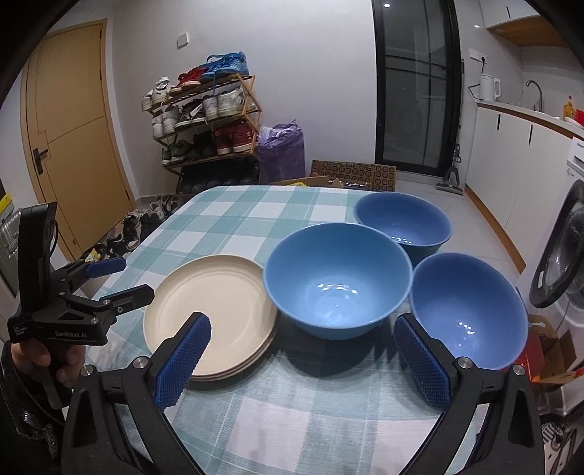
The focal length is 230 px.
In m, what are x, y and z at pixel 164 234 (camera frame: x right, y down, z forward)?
(-0.349, -0.046, 0.489)

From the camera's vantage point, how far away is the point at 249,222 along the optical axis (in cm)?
50.0

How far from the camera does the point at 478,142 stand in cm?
124.0

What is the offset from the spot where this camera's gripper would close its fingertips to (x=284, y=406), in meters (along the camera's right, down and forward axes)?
(-0.021, 0.130, 0.073)

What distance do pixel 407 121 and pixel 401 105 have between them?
143 millimetres

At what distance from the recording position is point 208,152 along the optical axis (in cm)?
108.1

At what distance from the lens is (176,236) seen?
48.0 cm

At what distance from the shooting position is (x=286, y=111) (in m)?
1.088

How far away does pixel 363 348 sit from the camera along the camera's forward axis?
253 millimetres

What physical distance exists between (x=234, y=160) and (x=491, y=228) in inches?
72.61

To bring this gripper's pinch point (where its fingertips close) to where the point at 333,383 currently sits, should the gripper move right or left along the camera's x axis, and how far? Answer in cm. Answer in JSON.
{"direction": "right", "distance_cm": 3.4}

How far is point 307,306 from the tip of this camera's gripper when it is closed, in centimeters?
17.2

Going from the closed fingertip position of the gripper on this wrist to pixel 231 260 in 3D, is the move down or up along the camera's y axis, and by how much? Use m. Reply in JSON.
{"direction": "up", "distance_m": 0.025}

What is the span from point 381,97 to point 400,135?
0.371 metres

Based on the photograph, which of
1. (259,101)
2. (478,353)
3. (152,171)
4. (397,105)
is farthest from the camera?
(152,171)

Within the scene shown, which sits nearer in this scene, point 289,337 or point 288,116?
point 289,337

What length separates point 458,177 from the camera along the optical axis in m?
1.551

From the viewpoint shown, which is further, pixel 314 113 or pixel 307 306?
pixel 314 113

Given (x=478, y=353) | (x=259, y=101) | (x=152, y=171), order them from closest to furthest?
1. (x=478, y=353)
2. (x=259, y=101)
3. (x=152, y=171)

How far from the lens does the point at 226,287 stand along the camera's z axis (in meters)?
0.328

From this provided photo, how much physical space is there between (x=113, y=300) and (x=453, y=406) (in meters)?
0.217

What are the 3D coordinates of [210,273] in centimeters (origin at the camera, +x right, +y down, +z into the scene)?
(-14.9, 3.4, 34.2)

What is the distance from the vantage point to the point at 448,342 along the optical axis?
0.230 m

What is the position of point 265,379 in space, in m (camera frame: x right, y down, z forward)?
(-0.043, 0.146, 0.228)

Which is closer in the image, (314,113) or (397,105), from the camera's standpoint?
(314,113)

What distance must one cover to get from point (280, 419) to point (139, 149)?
2.208 meters

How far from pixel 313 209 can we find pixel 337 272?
9.40 inches
